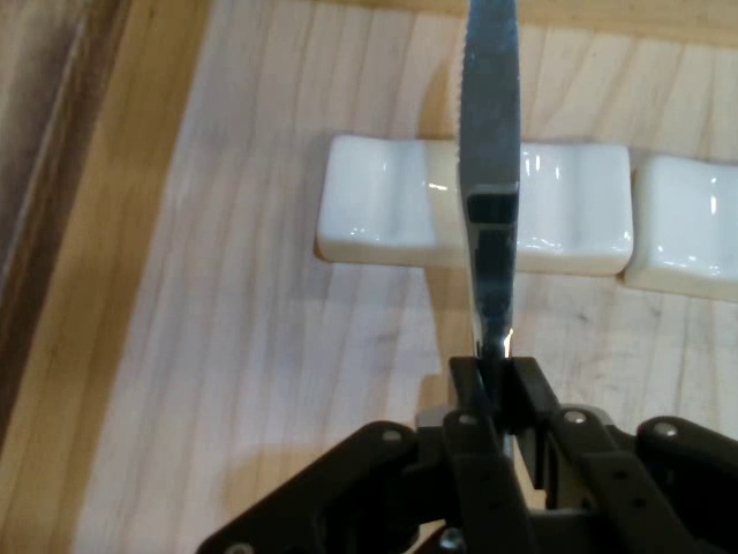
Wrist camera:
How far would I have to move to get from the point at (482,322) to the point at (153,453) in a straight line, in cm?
About 13.3cm.
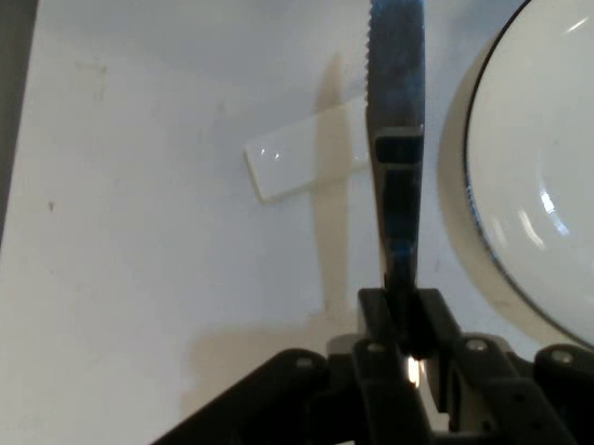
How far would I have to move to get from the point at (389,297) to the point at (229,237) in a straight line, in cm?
About 16.5cm.
